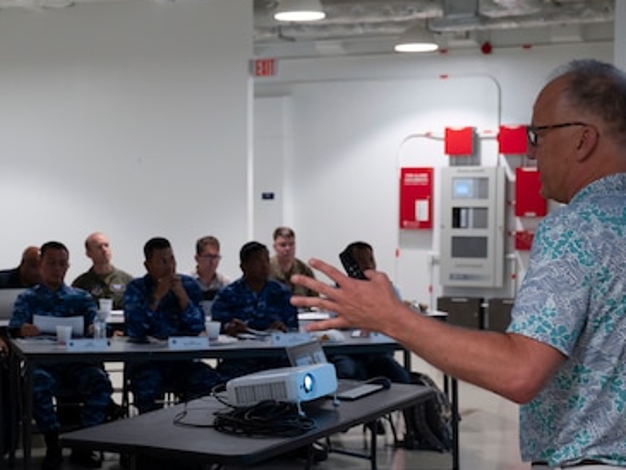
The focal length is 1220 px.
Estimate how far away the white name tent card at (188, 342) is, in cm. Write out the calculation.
Edges: (167, 342), (209, 342)
Physical span ~ 23.6 cm
Span in pixels = 209 - 167 = 42 px
Depth = focal length * physical span / span in pixels = 1220 * 23.6 / 42 = 685.5 cm
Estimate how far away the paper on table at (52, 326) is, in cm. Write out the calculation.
Edges: (34, 325), (84, 326)
Physical span ~ 29.9 cm
Span in pixels = sqrt((84 - 34)**2 + (326 - 325)**2) = 50 px
Depth = focal length * physical span / span in pixels = 1220 * 29.9 / 50 = 729.6 cm
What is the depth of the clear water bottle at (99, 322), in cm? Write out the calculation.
Edges: (100, 310), (99, 338)
Physical span ~ 16.8 cm
Span in pixels = sqrt((100 - 99)**2 + (338 - 310)**2) = 28 px
Depth = focal length * physical span / span in pixels = 1220 * 16.8 / 28 = 732.0 cm
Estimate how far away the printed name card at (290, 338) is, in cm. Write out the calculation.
Edges: (270, 338), (316, 339)
Physical span ~ 27.3 cm
Span in pixels = sqrt((316 - 270)**2 + (339 - 338)**2) = 46 px
Depth = focal length * physical span / span in pixels = 1220 * 27.3 / 46 = 724.0 cm
